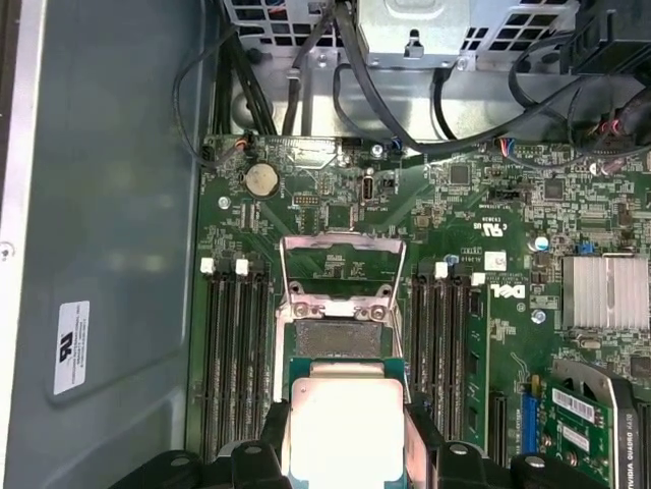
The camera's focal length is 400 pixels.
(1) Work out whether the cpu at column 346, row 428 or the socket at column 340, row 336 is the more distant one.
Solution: The socket
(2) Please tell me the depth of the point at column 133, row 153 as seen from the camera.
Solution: 17.6 centimeters
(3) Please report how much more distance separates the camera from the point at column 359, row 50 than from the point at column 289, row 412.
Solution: 3.9 centimeters
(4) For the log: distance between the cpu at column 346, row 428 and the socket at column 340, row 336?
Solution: 9.1 centimeters
